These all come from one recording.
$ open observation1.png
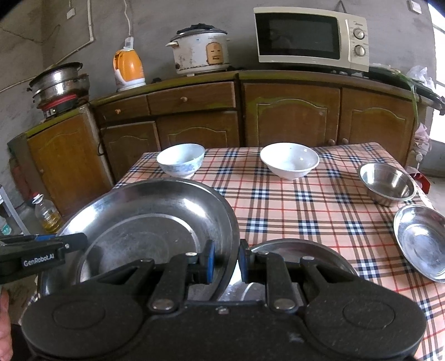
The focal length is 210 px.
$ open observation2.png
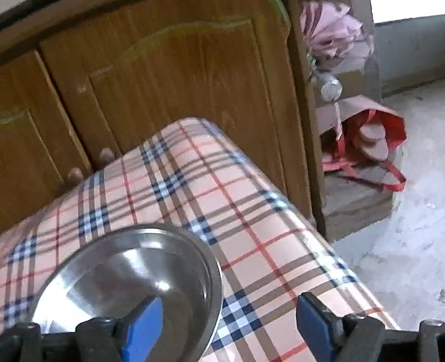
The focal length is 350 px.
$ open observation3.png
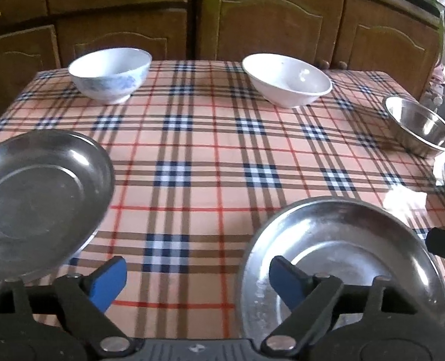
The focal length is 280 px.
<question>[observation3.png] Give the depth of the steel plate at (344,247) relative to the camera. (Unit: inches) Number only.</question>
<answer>10.0</answer>
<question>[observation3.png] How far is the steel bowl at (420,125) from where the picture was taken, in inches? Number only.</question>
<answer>17.5</answer>
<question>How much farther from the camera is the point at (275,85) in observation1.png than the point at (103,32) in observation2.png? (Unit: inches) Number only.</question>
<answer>7.4</answer>
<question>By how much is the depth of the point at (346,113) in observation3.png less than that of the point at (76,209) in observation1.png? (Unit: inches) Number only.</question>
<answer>22.8</answer>
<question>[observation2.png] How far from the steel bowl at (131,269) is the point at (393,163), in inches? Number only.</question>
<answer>35.9</answer>
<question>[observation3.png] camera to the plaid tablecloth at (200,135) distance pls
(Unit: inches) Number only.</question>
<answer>14.3</answer>
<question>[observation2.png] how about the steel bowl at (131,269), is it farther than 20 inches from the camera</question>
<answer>nope</answer>
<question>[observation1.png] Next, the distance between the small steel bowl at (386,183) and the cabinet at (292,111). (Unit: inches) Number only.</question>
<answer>16.9</answer>
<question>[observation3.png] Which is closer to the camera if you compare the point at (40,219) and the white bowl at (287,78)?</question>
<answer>point at (40,219)</answer>
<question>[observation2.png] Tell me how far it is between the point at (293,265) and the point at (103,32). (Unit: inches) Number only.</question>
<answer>16.4</answer>
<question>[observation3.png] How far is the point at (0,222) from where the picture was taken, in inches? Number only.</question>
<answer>9.0</answer>
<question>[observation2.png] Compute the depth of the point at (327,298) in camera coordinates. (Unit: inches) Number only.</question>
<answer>9.4</answer>
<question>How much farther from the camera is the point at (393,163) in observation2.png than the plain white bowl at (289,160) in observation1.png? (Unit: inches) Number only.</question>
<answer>16.6</answer>
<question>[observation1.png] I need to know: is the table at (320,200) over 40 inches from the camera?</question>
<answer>nope</answer>
